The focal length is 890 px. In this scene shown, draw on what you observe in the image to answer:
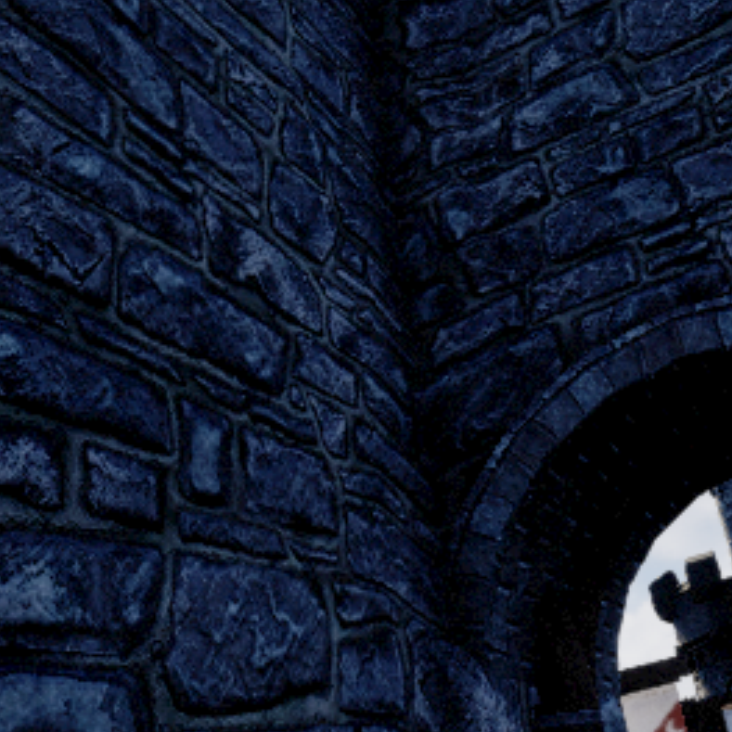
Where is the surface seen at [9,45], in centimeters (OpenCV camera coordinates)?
(-116, -110, 339)

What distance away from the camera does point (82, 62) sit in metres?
3.70

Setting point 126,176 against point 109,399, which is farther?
point 126,176

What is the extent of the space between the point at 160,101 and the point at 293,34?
5.58 feet

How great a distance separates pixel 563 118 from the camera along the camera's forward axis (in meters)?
5.45

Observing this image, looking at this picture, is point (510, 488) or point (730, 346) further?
point (510, 488)

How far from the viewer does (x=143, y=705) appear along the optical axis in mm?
2879

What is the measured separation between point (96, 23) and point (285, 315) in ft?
4.59

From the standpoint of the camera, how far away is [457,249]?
5533 mm

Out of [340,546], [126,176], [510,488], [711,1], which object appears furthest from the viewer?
[711,1]

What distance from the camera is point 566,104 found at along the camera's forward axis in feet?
18.0

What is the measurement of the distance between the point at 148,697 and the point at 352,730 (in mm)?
1083

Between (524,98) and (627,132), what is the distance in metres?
0.84

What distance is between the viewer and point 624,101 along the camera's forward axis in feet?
17.1

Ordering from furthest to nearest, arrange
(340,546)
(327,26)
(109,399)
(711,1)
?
(327,26), (711,1), (340,546), (109,399)

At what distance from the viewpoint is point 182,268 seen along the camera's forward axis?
378cm

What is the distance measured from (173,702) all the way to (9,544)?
2.40ft

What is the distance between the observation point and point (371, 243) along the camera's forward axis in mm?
5385

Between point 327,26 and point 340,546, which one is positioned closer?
point 340,546

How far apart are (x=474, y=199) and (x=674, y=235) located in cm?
141

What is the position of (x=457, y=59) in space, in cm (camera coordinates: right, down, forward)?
(68, -212, 617)

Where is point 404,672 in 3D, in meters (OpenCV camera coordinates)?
(0.22, 1.41, 4.14)

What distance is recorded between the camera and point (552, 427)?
464 centimetres
